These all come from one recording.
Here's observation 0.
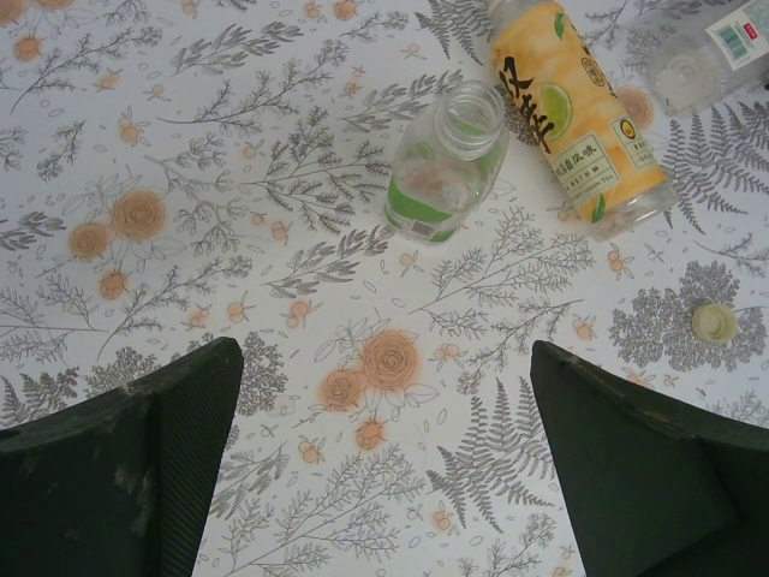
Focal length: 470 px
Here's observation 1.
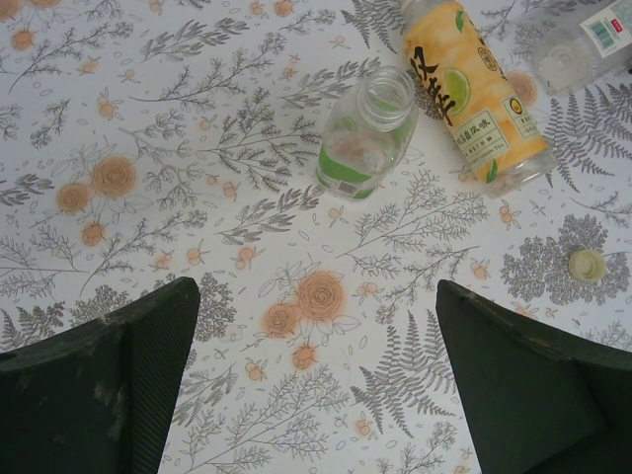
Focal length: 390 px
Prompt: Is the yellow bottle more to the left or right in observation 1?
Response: right

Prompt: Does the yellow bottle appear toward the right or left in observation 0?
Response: right

